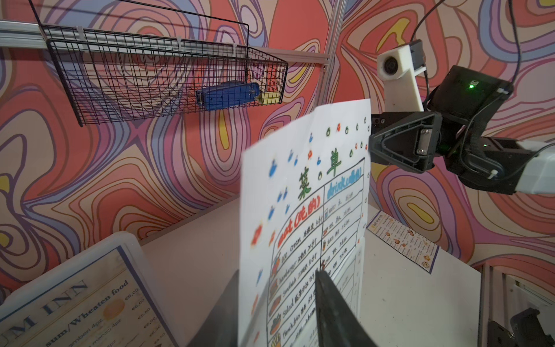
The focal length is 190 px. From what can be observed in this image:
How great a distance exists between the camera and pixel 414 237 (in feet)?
2.196

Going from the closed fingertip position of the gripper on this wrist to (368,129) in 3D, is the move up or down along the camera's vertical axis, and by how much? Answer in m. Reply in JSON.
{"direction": "up", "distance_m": 0.089}

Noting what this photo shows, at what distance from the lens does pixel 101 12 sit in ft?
1.110

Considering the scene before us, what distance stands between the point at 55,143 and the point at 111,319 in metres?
0.348

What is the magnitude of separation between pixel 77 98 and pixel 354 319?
52.9cm

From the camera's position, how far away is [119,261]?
0.209 meters

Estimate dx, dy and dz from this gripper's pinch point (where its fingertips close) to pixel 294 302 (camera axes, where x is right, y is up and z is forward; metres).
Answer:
(0.011, -0.035, 0.039)

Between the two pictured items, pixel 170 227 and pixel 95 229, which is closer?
pixel 95 229

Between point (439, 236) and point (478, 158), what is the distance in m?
0.584

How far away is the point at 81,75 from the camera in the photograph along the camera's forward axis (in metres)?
0.349

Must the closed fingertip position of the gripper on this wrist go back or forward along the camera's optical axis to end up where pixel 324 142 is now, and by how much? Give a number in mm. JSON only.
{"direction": "forward", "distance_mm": 37}

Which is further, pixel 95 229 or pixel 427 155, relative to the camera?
pixel 95 229

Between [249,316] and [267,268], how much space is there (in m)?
0.020

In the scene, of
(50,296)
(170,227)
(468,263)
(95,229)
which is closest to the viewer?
(50,296)

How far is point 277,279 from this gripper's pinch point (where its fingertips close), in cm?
1.7

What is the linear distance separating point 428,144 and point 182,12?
1.689ft

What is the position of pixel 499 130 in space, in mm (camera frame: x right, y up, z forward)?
(587, 101, 515)

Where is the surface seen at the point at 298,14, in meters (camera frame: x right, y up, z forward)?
(0.064, 0.469, 0.621)

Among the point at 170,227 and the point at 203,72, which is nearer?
the point at 203,72

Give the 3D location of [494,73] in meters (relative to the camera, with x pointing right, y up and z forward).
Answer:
(0.548, 0.232, 0.492)

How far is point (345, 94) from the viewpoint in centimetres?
78.7

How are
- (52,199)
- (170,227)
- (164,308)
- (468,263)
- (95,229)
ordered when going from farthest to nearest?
(468,263) → (170,227) → (95,229) → (52,199) → (164,308)

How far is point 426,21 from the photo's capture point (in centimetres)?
55.3

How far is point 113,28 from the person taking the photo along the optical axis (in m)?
0.357

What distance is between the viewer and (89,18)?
1.088ft

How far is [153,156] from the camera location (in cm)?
50.1

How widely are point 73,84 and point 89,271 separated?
1.120 ft
